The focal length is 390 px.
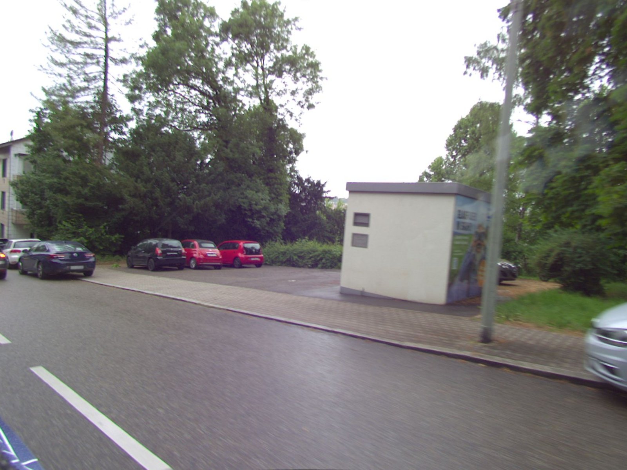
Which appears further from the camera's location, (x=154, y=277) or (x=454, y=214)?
(x=154, y=277)

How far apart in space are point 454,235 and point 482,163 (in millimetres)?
18104

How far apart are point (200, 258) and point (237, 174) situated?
11.2 metres

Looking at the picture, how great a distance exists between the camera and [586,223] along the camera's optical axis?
1298 centimetres

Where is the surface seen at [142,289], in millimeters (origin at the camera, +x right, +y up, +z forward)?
(-5424, -1667, 12325)

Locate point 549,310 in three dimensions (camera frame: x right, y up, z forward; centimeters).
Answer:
(469, -145, 786)

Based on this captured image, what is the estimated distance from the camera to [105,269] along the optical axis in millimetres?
19130

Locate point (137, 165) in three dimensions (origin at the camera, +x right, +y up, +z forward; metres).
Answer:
(-9.97, 3.83, 22.03)

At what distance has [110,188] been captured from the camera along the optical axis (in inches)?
883

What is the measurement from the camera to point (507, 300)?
10.3 metres

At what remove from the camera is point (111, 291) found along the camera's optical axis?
11.9 meters

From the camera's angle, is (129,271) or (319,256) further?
(319,256)

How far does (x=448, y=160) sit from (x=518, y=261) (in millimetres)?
26505

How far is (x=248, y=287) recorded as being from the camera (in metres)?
12.4

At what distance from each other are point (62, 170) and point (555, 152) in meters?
28.4

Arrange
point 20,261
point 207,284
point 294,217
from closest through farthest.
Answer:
point 207,284, point 20,261, point 294,217

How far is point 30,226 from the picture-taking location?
28.9 meters

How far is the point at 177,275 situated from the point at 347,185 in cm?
927

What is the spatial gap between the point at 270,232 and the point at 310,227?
5949 mm

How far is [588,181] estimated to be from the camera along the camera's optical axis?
11.0 m

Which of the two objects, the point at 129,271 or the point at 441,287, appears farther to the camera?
the point at 129,271

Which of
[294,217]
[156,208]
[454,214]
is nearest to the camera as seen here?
[454,214]

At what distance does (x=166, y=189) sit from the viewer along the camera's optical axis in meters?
22.2
